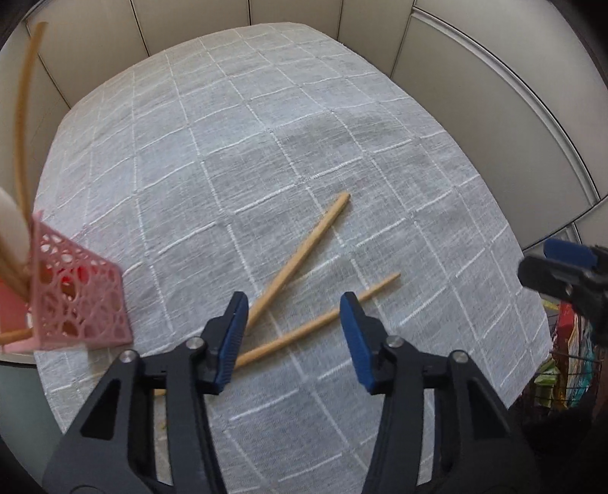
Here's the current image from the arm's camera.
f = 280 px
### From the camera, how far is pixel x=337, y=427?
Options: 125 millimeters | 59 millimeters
125 millimeters

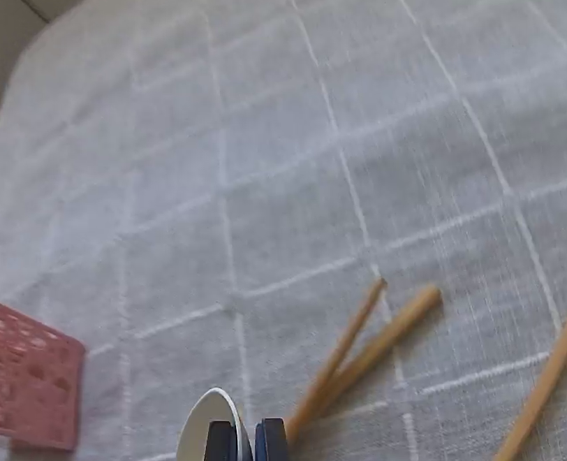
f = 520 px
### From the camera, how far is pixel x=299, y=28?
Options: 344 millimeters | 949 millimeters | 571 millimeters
344 millimeters

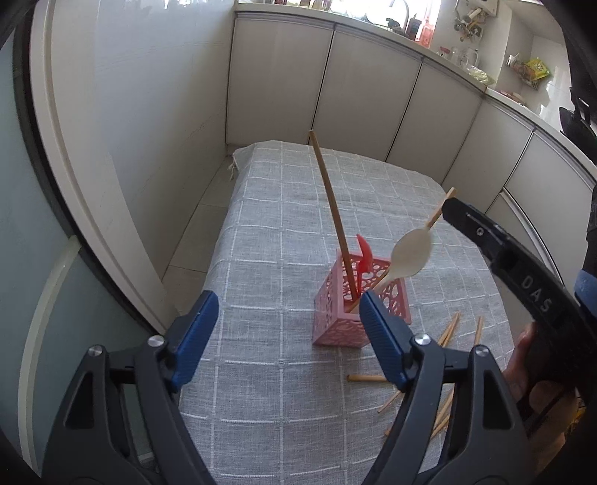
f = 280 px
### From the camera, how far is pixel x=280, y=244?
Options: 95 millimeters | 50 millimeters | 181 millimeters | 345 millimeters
345 millimeters

